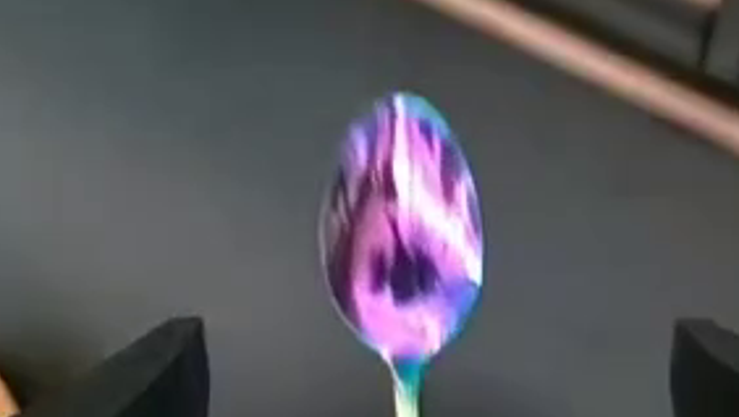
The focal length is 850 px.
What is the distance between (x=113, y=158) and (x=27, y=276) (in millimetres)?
41

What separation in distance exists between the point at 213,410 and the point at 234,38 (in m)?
0.107

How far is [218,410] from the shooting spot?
225 millimetres

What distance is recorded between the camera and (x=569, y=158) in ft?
0.780

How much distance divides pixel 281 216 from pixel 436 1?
7.7 cm

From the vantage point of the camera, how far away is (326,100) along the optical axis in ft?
0.803

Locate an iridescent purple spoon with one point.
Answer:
[399,255]

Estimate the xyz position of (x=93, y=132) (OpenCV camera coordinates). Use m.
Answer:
(-0.080, -0.022, 0.245)

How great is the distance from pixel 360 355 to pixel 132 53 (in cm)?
11.0

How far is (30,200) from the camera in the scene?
241mm

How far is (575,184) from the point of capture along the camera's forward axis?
0.236 metres

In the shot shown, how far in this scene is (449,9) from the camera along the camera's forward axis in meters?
0.250

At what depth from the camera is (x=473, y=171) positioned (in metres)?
0.237

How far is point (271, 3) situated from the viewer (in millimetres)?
253

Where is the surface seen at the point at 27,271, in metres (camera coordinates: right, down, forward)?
(-0.096, 0.018, 0.236)
